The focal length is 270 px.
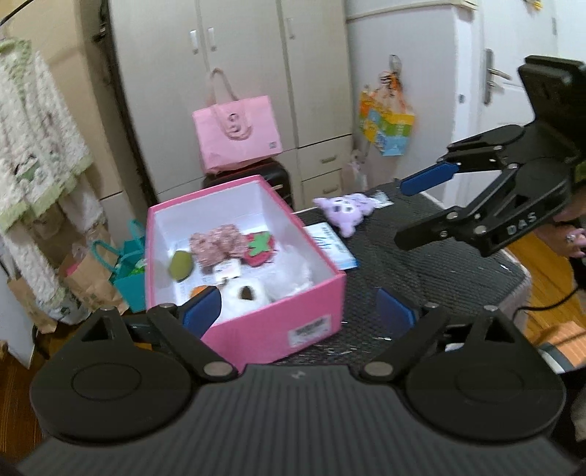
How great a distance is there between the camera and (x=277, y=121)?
1.195 m

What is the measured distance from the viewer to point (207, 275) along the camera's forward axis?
437 mm

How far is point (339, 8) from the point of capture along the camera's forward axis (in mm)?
1010

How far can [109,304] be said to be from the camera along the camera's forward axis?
3.037ft

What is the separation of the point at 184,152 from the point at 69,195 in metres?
0.567

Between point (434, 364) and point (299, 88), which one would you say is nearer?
point (434, 364)

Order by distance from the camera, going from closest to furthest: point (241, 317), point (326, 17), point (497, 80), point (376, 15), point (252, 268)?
point (241, 317)
point (252, 268)
point (497, 80)
point (376, 15)
point (326, 17)

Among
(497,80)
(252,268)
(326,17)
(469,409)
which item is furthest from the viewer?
(326,17)

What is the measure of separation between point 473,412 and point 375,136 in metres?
1.166

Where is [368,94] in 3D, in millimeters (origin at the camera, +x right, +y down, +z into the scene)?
(309, -564, 1047)

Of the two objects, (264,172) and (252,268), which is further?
(264,172)

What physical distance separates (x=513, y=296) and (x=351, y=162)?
1215mm

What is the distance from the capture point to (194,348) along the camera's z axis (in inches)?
2.70

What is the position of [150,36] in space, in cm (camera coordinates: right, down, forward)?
(-56.2, -73.2, 75.2)

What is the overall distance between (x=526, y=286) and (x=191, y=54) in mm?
1246

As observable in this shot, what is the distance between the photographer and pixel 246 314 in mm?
239

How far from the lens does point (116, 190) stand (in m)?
1.085

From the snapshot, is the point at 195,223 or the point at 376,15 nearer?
the point at 195,223

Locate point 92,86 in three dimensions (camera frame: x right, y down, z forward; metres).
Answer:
(-0.880, -0.603, 0.822)

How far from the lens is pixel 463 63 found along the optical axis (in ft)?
2.210

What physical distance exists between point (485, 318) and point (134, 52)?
1194 mm

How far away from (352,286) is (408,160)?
89.2 cm

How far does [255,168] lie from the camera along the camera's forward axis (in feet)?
3.587
